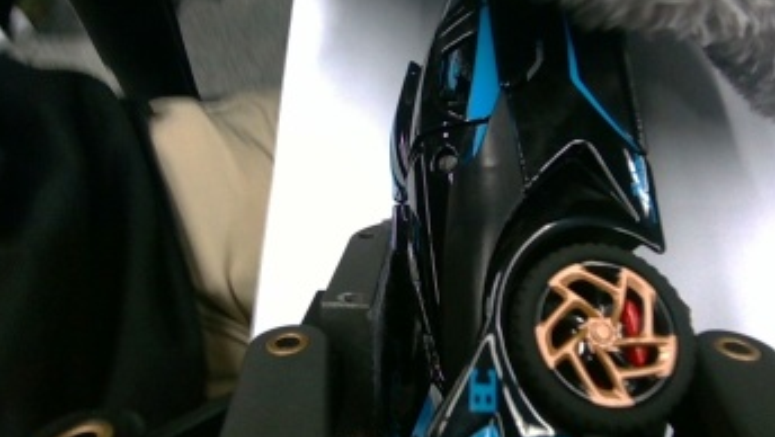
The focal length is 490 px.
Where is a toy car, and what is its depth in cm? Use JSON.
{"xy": [557, 327], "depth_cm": 6.6}
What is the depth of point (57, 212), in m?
0.183
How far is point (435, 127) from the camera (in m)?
0.084
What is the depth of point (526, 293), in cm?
6.7
